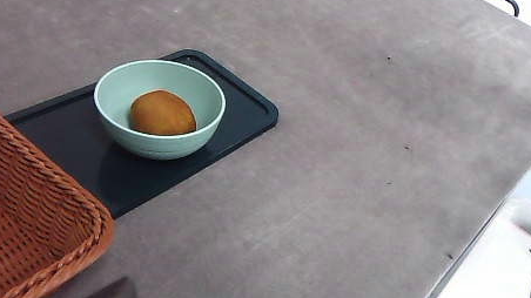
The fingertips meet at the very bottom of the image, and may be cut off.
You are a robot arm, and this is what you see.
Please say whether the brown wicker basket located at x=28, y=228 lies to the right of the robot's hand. No.
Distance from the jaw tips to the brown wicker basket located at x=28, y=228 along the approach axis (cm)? 28.6 cm.
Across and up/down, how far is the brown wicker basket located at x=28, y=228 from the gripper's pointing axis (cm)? 25.2 cm to the left, 13.3 cm down.
